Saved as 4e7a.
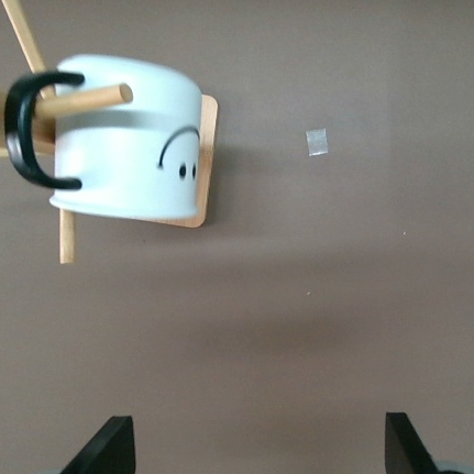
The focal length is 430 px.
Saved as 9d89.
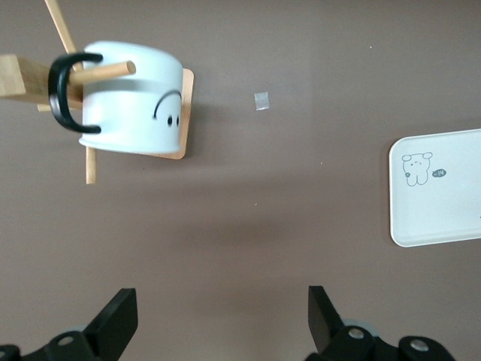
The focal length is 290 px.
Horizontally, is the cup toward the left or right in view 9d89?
left
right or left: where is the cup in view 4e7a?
left
